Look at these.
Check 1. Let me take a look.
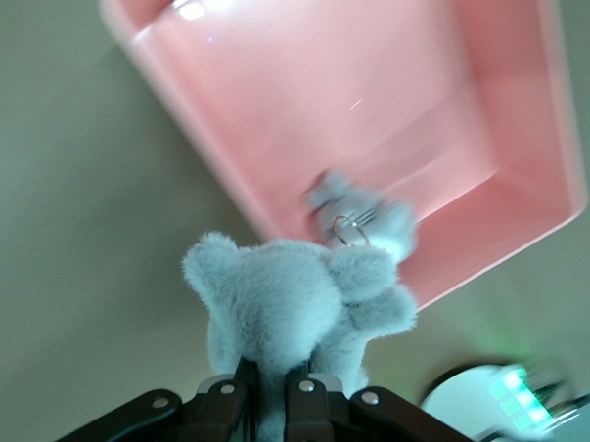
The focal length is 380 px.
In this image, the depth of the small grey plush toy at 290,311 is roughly 137 millimetres.
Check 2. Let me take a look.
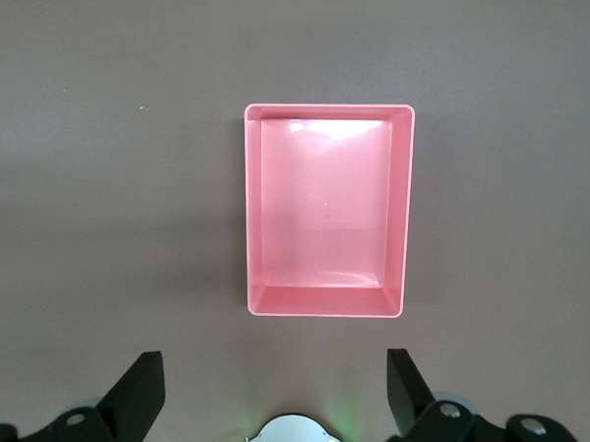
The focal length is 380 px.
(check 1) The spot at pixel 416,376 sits 538 millimetres from the camera.
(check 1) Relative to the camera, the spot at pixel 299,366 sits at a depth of 134 millimetres.
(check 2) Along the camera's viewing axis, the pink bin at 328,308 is 611 millimetres out.
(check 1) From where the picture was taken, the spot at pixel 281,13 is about 297 millimetres away.
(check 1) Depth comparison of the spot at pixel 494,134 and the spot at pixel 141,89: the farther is the spot at pixel 494,134.
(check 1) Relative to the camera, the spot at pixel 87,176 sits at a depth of 325 millimetres.
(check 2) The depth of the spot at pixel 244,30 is 605 millimetres.
